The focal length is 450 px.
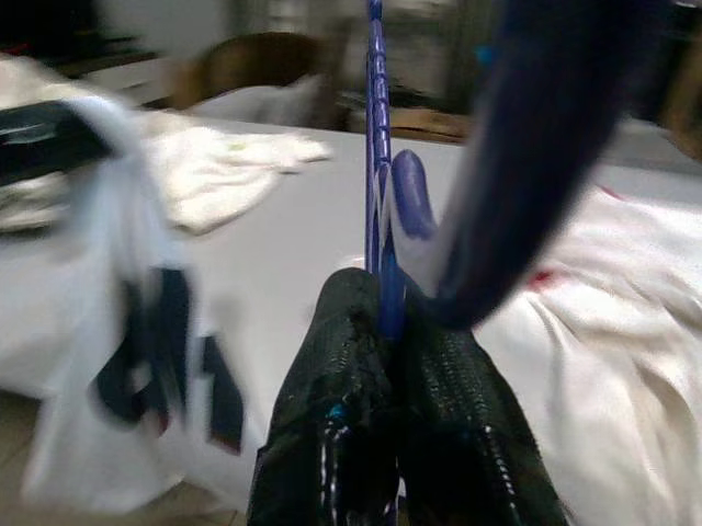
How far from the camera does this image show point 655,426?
0.254 metres

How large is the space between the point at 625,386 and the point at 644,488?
5.5 cm

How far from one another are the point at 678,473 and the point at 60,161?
353mm

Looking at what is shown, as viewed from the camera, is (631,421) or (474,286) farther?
(631,421)

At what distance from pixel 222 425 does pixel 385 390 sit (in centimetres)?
23.7

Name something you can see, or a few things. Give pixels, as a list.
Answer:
- hanger (378, 164)

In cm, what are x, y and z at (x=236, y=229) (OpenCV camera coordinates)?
(-14.6, -3.7, 56.3)

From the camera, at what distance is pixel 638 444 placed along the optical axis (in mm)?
251

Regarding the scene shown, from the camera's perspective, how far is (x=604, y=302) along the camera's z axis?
0.309 m

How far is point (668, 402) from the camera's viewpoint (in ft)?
0.855

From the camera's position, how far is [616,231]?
41.3 centimetres

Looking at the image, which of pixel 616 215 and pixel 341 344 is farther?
pixel 616 215

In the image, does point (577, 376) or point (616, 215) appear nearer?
point (577, 376)

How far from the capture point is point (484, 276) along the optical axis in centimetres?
6.5

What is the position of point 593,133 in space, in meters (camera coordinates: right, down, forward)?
(0.028, -0.014, 0.050)

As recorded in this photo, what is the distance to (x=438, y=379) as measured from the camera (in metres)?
0.063

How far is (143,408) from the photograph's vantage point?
264 millimetres

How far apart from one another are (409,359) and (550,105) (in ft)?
0.130
